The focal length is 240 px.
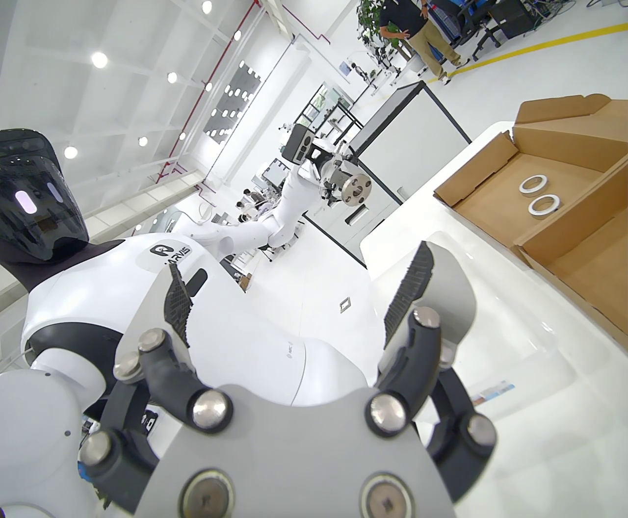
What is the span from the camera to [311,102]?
208.37 inches

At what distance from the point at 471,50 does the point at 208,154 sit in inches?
220.80

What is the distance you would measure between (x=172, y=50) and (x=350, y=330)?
521.8cm

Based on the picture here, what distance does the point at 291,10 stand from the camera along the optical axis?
15.389 feet

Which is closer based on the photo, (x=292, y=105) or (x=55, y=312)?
(x=55, y=312)

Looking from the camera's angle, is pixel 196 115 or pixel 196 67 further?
pixel 196 115

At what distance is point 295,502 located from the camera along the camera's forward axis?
43mm

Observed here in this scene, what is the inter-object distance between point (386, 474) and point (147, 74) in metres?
5.40

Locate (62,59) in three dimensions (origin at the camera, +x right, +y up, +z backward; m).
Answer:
(-2.862, 2.386, -2.588)

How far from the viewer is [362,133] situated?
1.10m

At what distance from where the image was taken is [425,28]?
316.4 cm

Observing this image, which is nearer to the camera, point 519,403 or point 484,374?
point 519,403

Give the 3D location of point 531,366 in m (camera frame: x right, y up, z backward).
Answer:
(0.312, -0.151, -0.287)

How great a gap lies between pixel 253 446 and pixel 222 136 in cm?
660.5

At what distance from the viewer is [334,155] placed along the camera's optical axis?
0.46 m

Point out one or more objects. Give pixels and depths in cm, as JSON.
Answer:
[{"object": "bushing", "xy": [355, 189], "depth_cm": 38.9}]

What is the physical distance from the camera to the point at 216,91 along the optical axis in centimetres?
521.8

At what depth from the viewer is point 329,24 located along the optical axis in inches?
181.68
